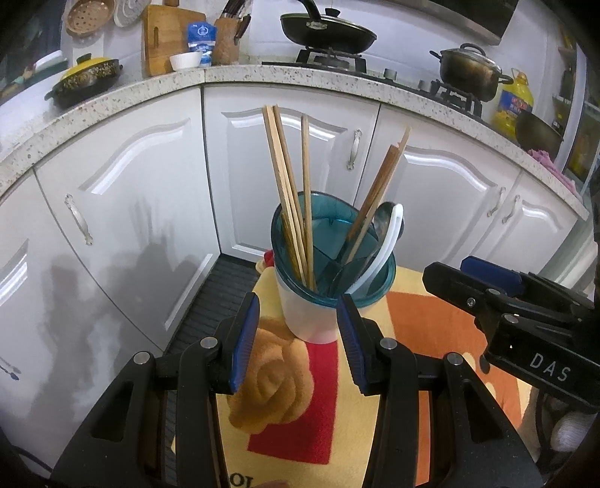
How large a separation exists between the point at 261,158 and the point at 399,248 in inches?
19.50

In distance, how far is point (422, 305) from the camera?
312 millimetres

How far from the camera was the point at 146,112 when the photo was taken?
331mm

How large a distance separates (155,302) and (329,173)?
587 mm

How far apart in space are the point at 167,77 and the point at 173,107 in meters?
0.089

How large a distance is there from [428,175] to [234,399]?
1.984ft

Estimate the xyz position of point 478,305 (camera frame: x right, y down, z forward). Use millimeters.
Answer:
(88, 29, 84)

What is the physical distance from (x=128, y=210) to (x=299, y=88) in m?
0.455

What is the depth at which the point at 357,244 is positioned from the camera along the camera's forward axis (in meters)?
0.248

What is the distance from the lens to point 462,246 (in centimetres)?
60.5

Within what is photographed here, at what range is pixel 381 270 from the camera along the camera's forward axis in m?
0.213

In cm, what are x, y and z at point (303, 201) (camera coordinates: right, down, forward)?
(0.6, -4.4, 22.8)

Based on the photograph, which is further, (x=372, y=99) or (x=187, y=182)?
(x=187, y=182)

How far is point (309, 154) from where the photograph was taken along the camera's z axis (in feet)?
1.810

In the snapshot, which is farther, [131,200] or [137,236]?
[137,236]

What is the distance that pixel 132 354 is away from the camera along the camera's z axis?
1.466 ft

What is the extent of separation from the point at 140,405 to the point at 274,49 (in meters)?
1.192

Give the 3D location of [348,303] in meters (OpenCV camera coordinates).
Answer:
(0.025, 0.028, 0.108)

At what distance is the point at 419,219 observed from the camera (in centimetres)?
59.3

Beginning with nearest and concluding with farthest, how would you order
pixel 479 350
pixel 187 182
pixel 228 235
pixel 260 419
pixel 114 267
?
pixel 260 419, pixel 479 350, pixel 114 267, pixel 187 182, pixel 228 235

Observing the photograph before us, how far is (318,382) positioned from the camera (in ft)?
0.748

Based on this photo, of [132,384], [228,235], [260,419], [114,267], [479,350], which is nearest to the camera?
[132,384]

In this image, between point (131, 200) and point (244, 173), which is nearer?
point (131, 200)
